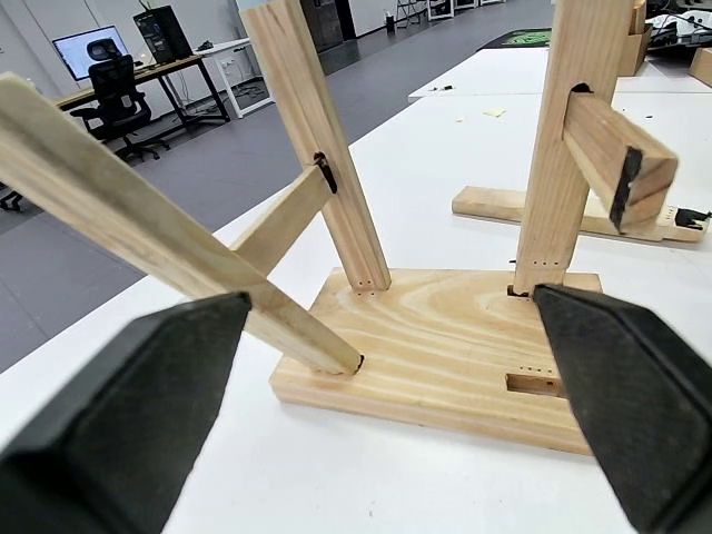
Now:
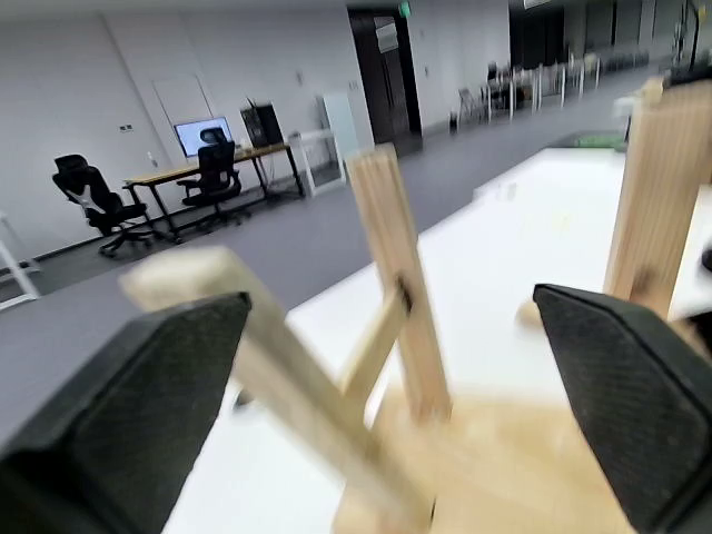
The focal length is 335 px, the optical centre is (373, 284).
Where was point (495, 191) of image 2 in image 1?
[431, 94]
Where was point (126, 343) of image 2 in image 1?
on the gripper
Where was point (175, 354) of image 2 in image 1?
on the gripper
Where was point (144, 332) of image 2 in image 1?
on the gripper
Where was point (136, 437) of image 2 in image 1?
on the gripper
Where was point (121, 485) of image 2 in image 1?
on the gripper
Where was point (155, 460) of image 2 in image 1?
on the gripper
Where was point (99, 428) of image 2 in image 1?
on the gripper
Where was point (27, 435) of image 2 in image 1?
on the gripper
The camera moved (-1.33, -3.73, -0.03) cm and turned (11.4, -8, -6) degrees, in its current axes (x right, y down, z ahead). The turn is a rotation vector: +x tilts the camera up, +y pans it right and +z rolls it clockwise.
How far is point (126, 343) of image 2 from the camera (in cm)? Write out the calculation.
Match in image 1: it moves with the camera, so can't triangulate
Depth ~ 6.1 cm
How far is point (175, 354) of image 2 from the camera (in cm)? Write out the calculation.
Match in image 1: it moves with the camera, so can't triangulate
Depth ~ 6.6 cm
